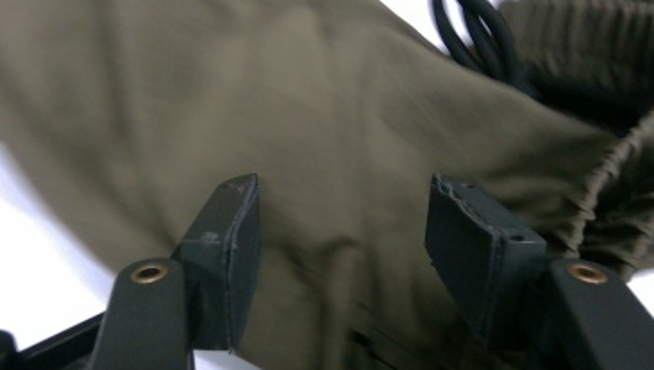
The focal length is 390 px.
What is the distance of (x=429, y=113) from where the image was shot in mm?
165

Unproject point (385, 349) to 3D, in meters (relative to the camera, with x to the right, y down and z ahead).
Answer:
(0.019, 0.053, 0.126)

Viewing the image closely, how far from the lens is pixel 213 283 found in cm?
6.9

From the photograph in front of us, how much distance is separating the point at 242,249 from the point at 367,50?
0.409 ft

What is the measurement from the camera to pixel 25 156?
4.40 inches

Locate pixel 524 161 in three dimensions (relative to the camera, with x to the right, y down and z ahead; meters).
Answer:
(0.083, -0.010, 0.166)

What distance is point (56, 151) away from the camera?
0.115m

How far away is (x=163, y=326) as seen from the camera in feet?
0.180

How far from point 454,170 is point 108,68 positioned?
0.449 ft

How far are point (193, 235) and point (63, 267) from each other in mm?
82

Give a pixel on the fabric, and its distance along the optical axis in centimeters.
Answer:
[310,102], 15.8 centimeters

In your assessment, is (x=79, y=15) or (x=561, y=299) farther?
(x=79, y=15)

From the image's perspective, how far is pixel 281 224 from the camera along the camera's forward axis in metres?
0.130

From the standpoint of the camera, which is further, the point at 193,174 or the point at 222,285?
the point at 193,174

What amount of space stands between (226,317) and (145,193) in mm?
67

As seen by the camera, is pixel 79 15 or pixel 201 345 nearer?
pixel 201 345

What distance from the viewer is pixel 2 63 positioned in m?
0.114

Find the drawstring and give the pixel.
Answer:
(470, 22)

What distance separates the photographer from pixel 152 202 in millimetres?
120

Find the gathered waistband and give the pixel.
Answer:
(640, 147)
